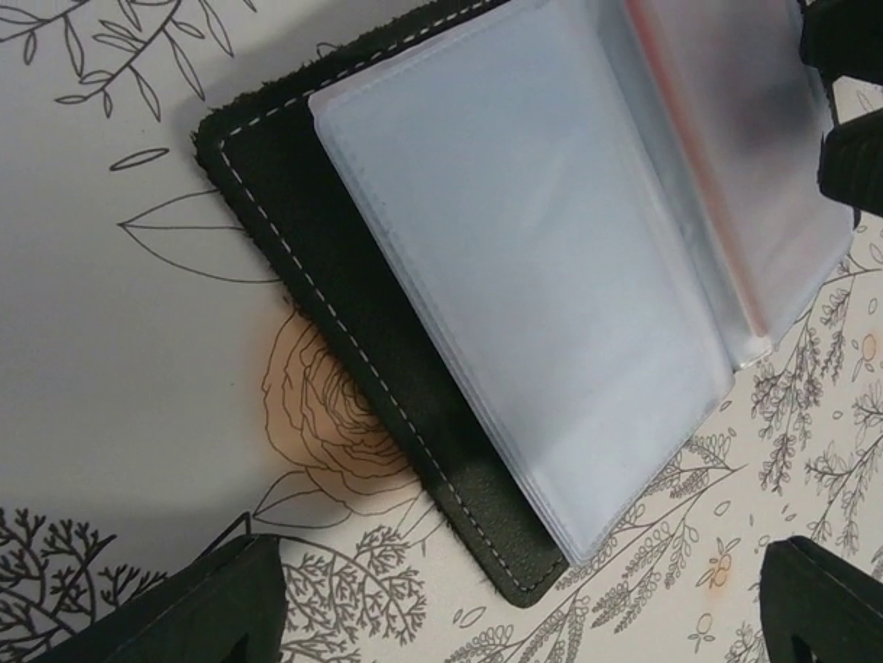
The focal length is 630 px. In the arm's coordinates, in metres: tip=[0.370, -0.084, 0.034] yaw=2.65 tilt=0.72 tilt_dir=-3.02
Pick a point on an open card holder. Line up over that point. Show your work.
Open card holder: at (346, 275)
Where the gripper would land: (448, 529)
Offset right in the image ~ -0.020 m
Offset up in the image ~ 0.045 m
Image right, in the arm's axes = (cos(yaw), sin(yaw)) = (cos(2.65), sin(2.65)) = (-0.882, 0.472)
Image up, in the arm's axes = (-sin(yaw), cos(yaw)) = (-0.472, -0.882)
Move = offset right * image right + offset up * image up = -0.020 * (-0.882, 0.472) + 0.045 * (-0.472, -0.882) = (-0.004, -0.049) m
New position = tip + move = (0.370, -0.084) + (-0.004, -0.049) = (0.366, -0.133) m
Length of the move = sqrt((-0.004)**2 + (-0.049)**2) = 0.049 m
Already lined up (within 0.02 m)? 0.049 >= 0.02, so no
